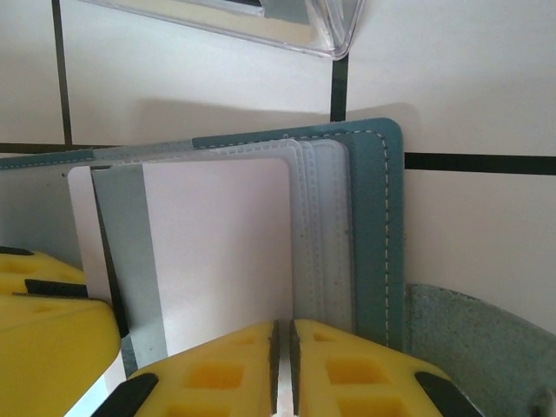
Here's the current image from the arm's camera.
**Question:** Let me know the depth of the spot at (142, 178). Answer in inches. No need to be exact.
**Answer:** 3 in from the camera.

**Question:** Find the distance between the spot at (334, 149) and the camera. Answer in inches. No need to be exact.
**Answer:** It's 3 in away.

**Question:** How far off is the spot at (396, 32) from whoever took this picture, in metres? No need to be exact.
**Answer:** 0.08 m from the camera.

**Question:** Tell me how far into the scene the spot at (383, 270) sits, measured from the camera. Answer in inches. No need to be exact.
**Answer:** 3 in, roughly.

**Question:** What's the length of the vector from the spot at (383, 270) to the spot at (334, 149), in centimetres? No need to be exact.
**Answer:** Approximately 3 cm.

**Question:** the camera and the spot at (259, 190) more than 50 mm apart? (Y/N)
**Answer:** Y

